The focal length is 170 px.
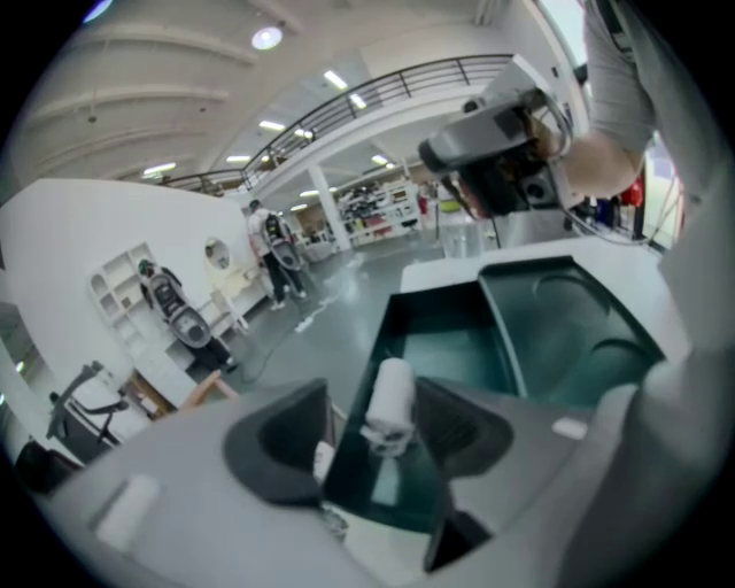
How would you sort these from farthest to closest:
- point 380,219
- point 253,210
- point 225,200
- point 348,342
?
point 380,219
point 225,200
point 253,210
point 348,342

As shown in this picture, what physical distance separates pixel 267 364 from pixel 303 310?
2.916 feet

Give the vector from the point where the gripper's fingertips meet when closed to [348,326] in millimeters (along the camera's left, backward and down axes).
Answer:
(199, -1488, 244)

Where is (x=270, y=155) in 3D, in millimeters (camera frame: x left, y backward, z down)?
(2865, -3815, -4077)

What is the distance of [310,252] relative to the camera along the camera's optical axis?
4409mm

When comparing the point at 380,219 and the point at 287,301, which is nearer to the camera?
the point at 287,301

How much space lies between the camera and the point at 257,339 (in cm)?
192.8

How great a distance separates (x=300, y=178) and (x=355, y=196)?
6.564ft

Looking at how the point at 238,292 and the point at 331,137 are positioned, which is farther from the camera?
the point at 331,137

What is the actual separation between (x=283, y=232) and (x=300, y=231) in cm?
718.9

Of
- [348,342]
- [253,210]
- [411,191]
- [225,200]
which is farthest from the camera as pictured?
[411,191]

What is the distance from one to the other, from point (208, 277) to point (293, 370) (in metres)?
2.264

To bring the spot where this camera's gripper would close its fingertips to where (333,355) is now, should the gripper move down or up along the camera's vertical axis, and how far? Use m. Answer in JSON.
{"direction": "down", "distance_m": 0.429}

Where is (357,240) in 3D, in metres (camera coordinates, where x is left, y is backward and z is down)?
(0.319, -4.813, -1.568)

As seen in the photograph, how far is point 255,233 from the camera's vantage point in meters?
1.931

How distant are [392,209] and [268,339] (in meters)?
3.954

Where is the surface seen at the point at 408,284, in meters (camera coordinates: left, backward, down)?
(-0.091, -0.393, -0.025)

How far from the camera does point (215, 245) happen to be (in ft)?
7.464

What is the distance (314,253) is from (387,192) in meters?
2.404

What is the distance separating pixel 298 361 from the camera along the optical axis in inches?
54.39

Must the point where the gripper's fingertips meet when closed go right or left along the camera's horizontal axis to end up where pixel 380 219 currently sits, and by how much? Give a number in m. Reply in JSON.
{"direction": "right", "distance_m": 0.307}

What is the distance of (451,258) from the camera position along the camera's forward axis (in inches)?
16.16

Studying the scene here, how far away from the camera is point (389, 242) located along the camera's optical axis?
12.634 ft

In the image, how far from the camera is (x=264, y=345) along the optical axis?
1766 mm

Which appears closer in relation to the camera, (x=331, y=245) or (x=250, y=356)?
(x=250, y=356)

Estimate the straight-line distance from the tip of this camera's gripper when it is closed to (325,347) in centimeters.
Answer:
143.4

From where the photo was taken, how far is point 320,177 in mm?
3614
